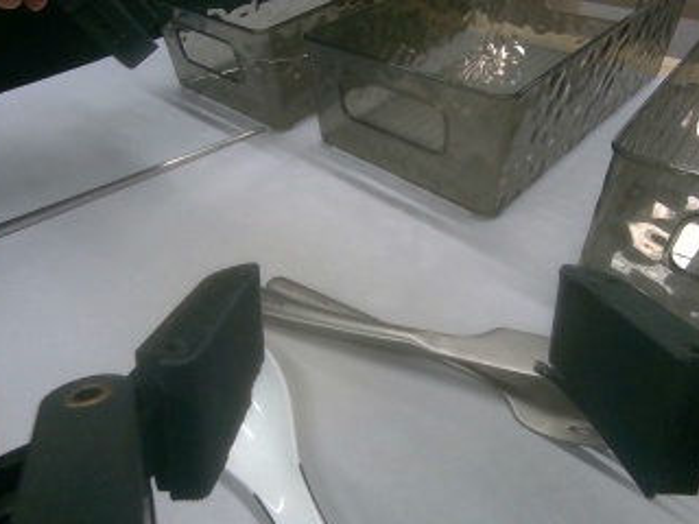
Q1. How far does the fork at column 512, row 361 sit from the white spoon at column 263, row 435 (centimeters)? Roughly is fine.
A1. Approximately 11 centimeters.

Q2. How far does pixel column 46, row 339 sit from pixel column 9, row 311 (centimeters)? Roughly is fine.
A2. Approximately 4 centimeters.

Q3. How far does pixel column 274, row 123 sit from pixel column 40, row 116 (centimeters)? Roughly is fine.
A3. Approximately 22 centimeters.

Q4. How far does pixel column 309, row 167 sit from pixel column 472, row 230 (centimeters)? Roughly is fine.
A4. Approximately 13 centimeters.

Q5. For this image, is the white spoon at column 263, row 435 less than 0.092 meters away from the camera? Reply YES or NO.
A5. NO.

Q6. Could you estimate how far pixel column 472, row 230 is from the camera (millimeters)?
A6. Approximately 274 millimeters.

